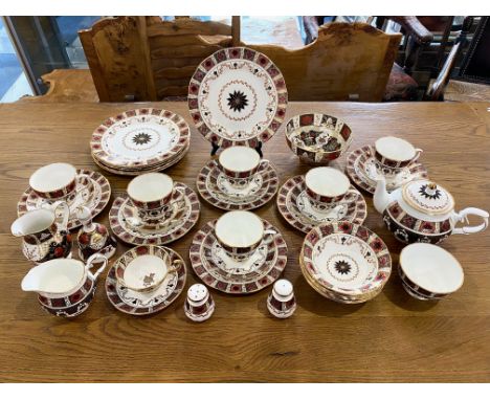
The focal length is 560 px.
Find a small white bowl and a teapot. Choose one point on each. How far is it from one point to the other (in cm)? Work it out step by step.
Small white bowl: pixel (429, 271), depth ≈ 95.1 cm
Teapot: pixel (423, 212), depth ≈ 96.1 cm
Offset in the image plane ≈ 10.1 cm
Depth offset = 96.1 - 95.1 = 1.0 cm
Straight-line distance = √(offset in the image plane² + depth offset²) = √(10.1² + 1.0²) = 10.1 cm
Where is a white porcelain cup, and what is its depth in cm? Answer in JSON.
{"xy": [241, 234], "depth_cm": 97.8}
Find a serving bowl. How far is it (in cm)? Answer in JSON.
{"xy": [344, 262], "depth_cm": 95.8}
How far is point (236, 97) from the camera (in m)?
1.155
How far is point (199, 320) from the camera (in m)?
0.901
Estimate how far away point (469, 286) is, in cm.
95.6
